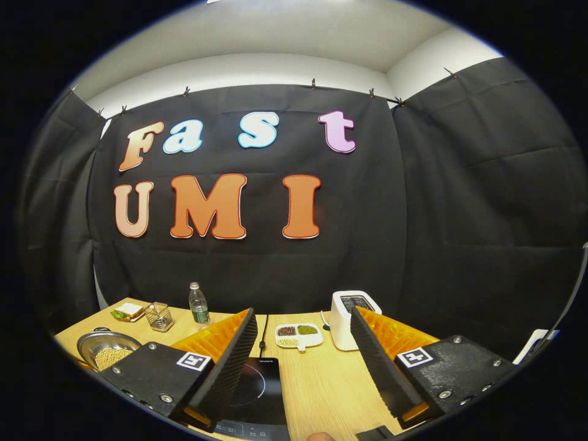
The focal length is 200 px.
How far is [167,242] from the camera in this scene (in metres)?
0.791

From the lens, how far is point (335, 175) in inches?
35.29

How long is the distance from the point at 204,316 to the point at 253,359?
260 millimetres

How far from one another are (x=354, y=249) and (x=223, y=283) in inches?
25.06

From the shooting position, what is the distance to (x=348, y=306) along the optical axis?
516 millimetres

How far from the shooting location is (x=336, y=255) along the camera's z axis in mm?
890

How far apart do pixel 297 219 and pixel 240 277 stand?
0.393 m

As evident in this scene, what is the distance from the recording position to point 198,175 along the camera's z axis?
0.814 meters

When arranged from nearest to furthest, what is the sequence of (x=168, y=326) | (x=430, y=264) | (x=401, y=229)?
1. (x=168, y=326)
2. (x=430, y=264)
3. (x=401, y=229)

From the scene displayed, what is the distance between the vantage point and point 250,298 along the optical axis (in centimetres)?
83.7

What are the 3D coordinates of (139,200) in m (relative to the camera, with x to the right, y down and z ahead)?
(-0.792, -0.122, 0.771)

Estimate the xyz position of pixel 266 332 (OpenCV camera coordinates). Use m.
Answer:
(-0.104, 0.458, 0.604)

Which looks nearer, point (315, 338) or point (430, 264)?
point (315, 338)

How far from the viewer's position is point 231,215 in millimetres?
827

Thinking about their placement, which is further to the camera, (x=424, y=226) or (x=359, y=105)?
(x=359, y=105)

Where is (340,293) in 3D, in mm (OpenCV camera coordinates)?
(161, 284, 626)

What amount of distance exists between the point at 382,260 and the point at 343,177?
20.05 inches

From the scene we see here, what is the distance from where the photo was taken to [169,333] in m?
0.500

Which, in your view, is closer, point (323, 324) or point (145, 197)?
point (323, 324)

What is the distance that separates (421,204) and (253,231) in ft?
2.694

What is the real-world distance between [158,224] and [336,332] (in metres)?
0.910

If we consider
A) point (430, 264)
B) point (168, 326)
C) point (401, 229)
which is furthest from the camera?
point (401, 229)

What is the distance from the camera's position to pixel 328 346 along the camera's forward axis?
49.8cm
